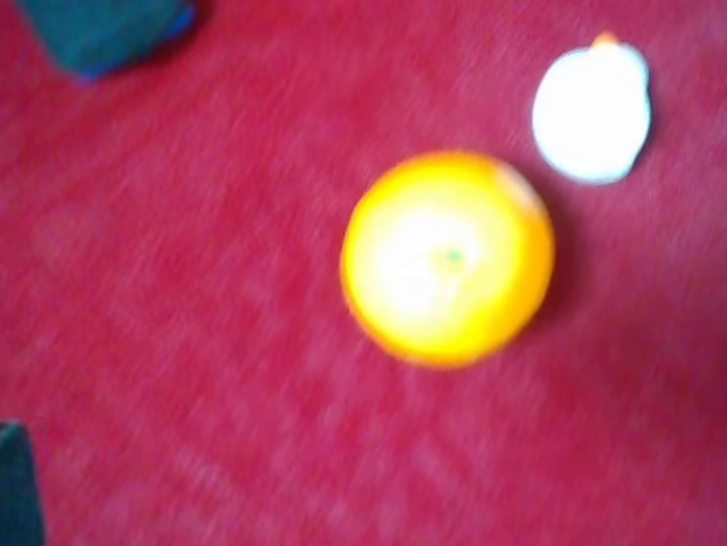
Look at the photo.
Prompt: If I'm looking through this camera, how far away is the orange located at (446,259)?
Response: Roughly 30.2 cm from the viewpoint.

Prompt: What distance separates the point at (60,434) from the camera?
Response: Estimated at 36.9 cm.

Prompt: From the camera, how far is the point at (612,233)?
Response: 36.6 cm or so.

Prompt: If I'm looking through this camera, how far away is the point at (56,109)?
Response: I'd say 37.6 cm.

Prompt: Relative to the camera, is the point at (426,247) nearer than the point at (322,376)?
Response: yes

